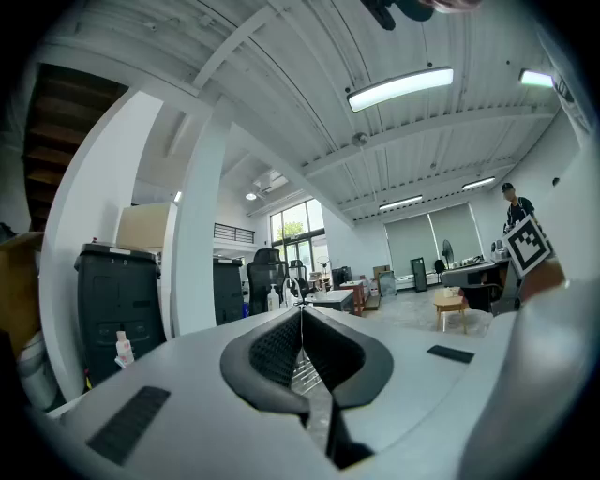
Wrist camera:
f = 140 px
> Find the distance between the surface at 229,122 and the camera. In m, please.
About 1.038 m from the camera.
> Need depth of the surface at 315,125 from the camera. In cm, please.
Its depth is about 156.8 cm.
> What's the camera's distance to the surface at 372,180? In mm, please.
About 2871 mm.
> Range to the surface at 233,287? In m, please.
Its depth is about 1.204 m.
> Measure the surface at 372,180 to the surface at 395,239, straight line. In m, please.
Around 3.007 m, point to point.
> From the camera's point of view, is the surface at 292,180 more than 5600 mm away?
no
